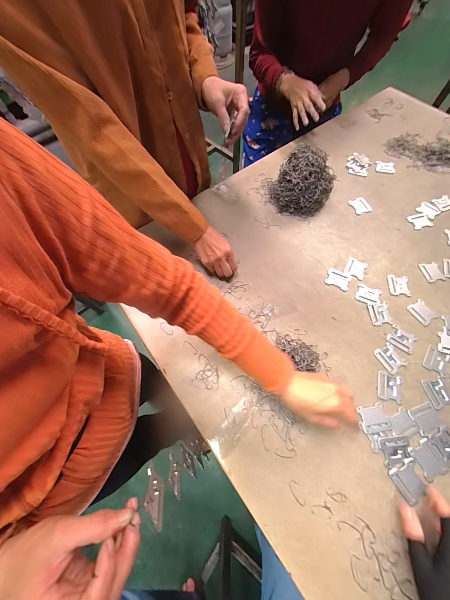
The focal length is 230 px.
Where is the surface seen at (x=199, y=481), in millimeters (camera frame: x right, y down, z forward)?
(-117, 838, 1042)

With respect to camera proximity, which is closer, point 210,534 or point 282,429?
point 282,429

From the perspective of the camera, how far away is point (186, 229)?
0.469 m

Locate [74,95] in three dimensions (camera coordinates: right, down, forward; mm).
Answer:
(-208, -283, 312)

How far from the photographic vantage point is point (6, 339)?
0.145m

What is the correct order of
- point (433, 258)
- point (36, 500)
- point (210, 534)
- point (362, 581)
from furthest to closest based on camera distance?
1. point (210, 534)
2. point (433, 258)
3. point (362, 581)
4. point (36, 500)

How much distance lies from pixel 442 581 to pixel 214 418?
1.102 feet

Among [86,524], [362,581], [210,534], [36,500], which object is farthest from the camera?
[210,534]

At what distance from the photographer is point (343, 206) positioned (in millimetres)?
646

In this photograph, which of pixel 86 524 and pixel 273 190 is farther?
pixel 273 190

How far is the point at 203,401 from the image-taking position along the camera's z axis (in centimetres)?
42.9

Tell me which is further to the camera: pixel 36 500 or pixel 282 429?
pixel 282 429

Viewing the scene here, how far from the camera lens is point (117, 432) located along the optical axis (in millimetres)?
353

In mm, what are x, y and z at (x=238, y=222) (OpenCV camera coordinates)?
(37, -217, 626)

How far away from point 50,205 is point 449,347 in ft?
2.227

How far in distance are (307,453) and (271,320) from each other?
0.247 m

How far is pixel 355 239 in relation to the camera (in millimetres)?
586

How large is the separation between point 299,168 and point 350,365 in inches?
18.99

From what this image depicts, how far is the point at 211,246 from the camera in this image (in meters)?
0.486

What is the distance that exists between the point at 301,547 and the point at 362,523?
0.334ft

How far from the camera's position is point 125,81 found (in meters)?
0.344

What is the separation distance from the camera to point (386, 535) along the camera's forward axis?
34.5cm

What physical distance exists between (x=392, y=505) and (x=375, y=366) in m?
0.217
